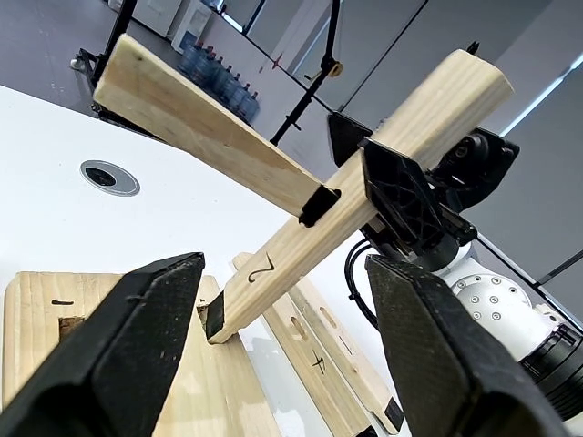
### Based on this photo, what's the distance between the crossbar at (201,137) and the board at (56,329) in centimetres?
13.3cm

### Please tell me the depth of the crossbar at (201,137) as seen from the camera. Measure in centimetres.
13.0cm

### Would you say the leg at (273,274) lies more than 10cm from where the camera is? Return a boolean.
true

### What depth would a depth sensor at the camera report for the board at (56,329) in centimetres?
15.3cm

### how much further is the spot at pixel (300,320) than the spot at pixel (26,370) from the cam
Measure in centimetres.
17.3cm

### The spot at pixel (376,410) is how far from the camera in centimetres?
28.0cm

